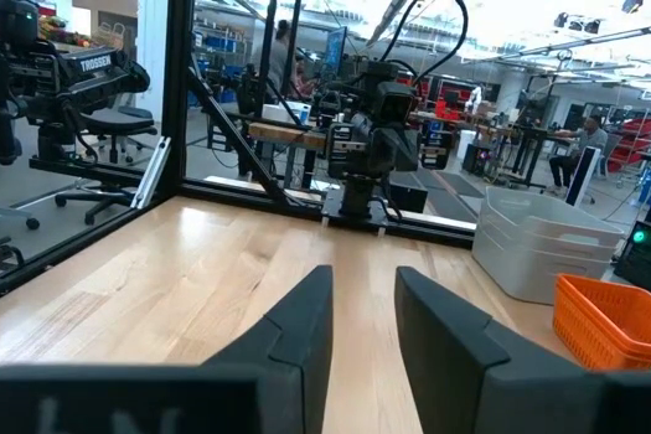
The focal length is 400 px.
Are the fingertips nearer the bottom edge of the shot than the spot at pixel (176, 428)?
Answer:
No
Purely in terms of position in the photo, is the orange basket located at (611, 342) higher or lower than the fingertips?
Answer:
Lower
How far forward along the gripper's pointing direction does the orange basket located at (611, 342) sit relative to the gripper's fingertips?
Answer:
About 25.0 centimetres
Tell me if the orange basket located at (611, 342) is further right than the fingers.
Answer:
Yes
